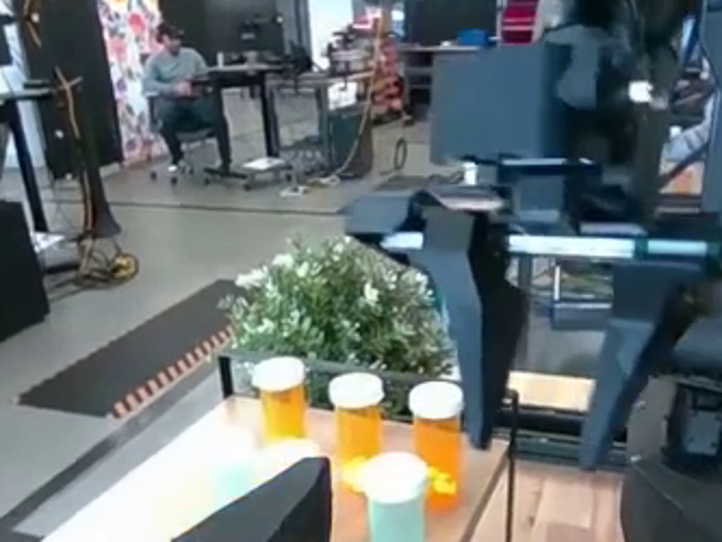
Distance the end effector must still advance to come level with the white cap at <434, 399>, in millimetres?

224

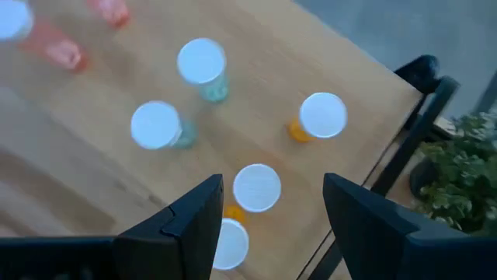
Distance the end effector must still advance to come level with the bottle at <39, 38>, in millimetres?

86

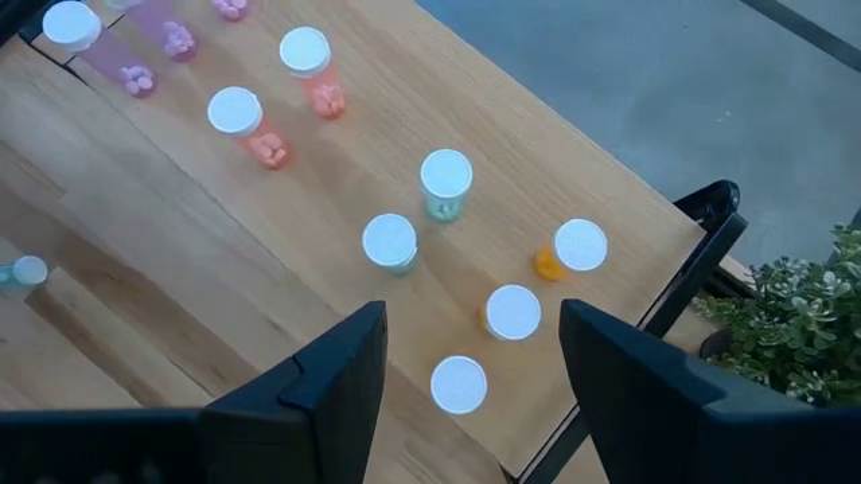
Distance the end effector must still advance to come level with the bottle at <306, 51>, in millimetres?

158

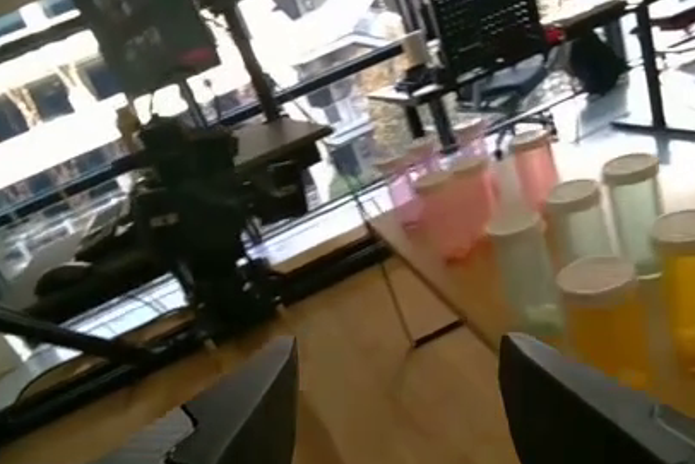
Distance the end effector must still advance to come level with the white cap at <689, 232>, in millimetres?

123

